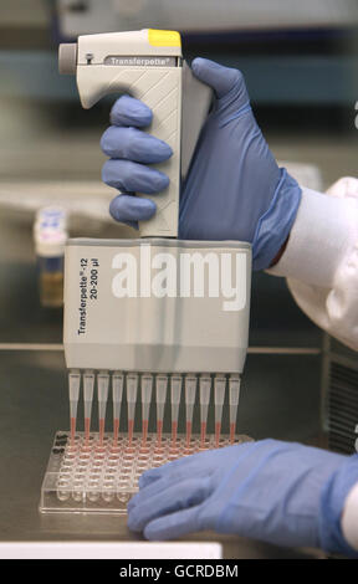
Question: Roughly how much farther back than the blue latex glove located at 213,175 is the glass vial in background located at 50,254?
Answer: 24.6 centimeters

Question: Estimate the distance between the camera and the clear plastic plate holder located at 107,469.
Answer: 71.3 centimeters

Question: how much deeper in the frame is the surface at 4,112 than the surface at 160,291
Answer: 40.8 centimeters

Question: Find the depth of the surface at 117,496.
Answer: 69.9 centimeters

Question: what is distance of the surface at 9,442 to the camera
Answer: 76.8 centimeters

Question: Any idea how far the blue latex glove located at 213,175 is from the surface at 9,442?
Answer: 21.0 centimeters

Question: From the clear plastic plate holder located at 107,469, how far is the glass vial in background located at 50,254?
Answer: 34.9 centimeters

